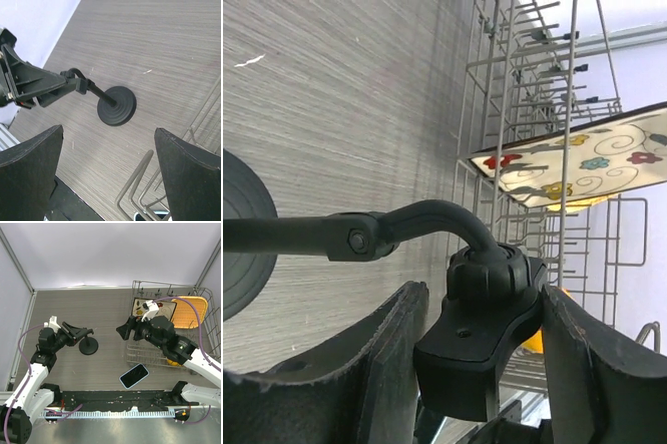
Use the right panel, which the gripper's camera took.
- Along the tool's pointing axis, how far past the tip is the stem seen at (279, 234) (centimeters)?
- 3.2 cm
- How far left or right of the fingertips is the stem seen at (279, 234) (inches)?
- left 3.5 in
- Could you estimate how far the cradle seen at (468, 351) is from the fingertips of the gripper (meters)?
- 0.039 m
